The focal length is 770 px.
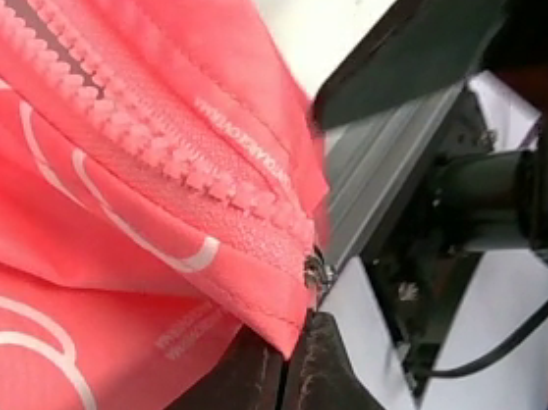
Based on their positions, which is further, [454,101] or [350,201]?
[454,101]

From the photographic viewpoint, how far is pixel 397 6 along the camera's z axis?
7.38 inches

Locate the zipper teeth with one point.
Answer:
[130,132]

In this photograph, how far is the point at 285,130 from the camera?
0.147 m

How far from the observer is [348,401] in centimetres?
9.6

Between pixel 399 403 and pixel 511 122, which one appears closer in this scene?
pixel 399 403

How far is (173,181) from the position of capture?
0.137 m

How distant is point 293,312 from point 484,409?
0.470 m

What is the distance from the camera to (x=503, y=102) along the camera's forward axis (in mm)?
615

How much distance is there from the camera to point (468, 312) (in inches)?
21.45

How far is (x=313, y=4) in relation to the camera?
0.409 metres

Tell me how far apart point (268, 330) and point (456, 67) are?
0.401ft

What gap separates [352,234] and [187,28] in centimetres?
27.0

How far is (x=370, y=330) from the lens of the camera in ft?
1.395

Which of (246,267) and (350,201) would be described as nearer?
(246,267)

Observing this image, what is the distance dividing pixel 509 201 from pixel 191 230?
0.346 metres

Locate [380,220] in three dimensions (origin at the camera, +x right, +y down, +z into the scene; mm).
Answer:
(60, 9, 431)

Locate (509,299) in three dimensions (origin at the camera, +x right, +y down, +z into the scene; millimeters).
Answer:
(191, 76, 612)
